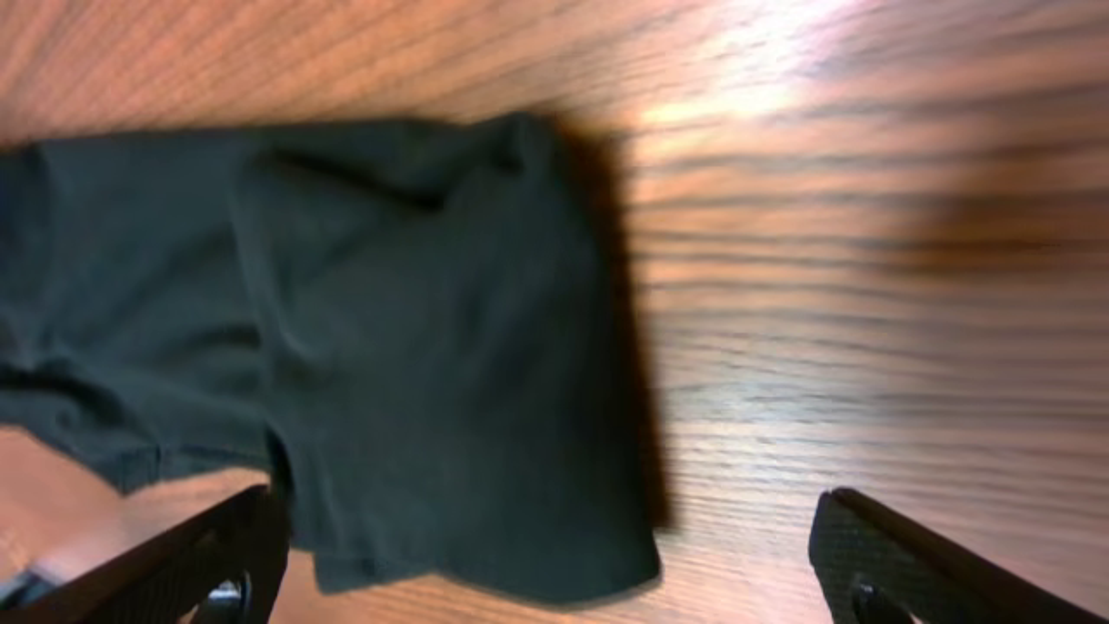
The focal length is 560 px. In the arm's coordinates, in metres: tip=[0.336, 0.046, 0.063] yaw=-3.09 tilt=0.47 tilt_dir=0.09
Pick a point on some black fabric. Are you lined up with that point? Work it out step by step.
Black fabric: pixel (305, 297)
Where the gripper would land: (672, 334)
Error right in the image ≈ -0.107 m
Error up in the image ≈ 0.002 m
Image right, in the arm's axes = (cos(yaw), sin(yaw)) = (cos(-3.09), sin(-3.09)) = (-0.999, -0.052)
Image up, in the arm's axes = (-sin(yaw), cos(yaw)) = (0.052, -0.999)
Move = error right × image right + error up × image up = -0.107 × (-0.999, -0.052) + 0.002 × (0.052, -0.999) = (0.107, 0.004) m
New position = tip + move = (0.336, 0.046) + (0.107, 0.004) = (0.443, 0.050) m
Distance to move = √(0.107² + 0.004²) = 0.107 m
Lined up (within 0.02 m)? 0.107 ≥ 0.02, so no
